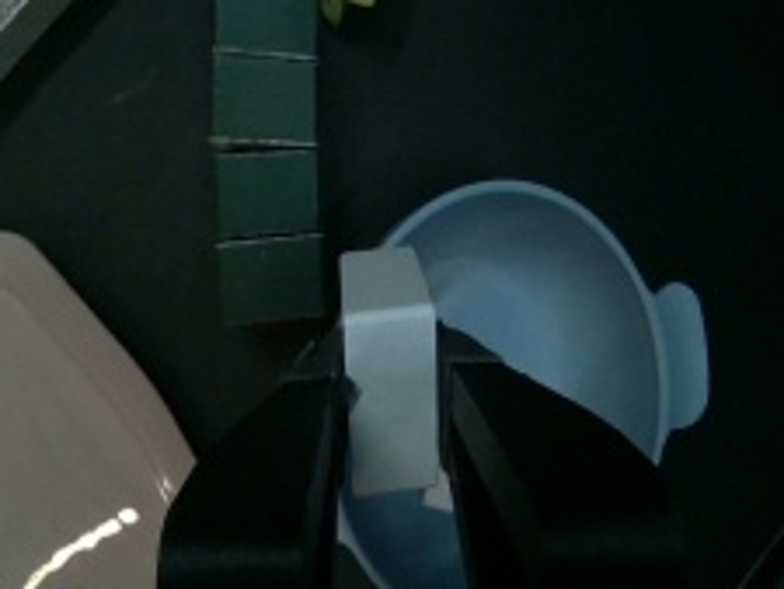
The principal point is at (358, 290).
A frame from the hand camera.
The camera defines the axes x right, y down, z forward. What's the position of the green strip relative to it in centimetres?
Answer: [-3.6, -3.9, 21.5]
